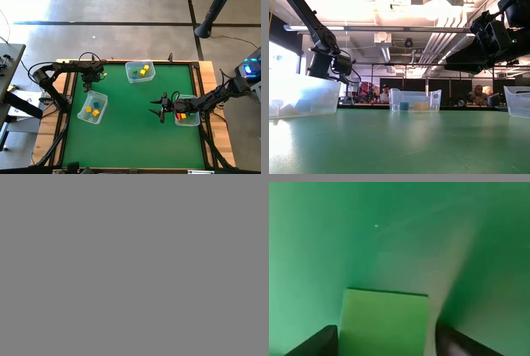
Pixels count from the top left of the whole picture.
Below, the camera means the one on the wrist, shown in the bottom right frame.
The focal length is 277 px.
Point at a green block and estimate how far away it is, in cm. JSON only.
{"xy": [382, 331], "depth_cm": 9.4}
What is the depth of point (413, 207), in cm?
7.7
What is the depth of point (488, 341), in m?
0.101
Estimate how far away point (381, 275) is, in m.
0.093
